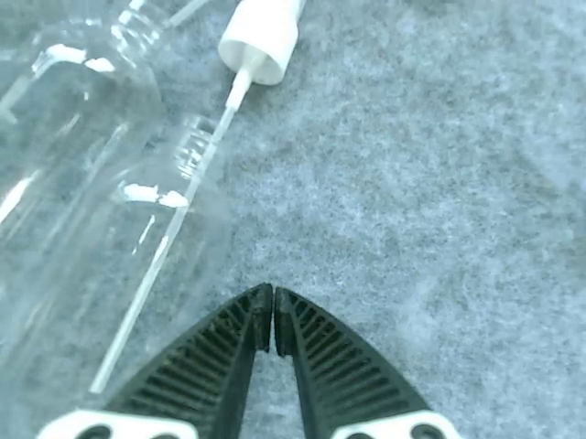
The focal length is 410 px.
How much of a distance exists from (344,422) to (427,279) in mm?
68

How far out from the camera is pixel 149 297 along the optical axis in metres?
0.134

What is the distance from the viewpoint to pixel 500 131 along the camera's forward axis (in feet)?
0.464

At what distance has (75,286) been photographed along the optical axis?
136 mm

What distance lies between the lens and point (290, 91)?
5.69 inches

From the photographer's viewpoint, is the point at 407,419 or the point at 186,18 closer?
the point at 407,419

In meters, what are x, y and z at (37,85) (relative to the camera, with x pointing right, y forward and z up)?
(-0.091, 0.142, 0.046)

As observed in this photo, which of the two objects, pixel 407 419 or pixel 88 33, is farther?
pixel 88 33

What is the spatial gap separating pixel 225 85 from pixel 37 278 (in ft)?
0.294

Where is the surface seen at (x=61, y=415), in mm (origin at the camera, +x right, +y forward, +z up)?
(-75, 128, -61)

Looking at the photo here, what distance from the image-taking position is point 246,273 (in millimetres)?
135

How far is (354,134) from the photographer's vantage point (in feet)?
0.466

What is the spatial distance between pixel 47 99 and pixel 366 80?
110 mm

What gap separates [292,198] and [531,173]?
81mm

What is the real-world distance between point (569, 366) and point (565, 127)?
79 millimetres

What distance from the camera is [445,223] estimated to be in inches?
5.40

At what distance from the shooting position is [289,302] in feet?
0.377

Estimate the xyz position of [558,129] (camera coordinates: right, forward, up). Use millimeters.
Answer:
(87, 141, 31)

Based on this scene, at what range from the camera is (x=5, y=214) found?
13.2cm
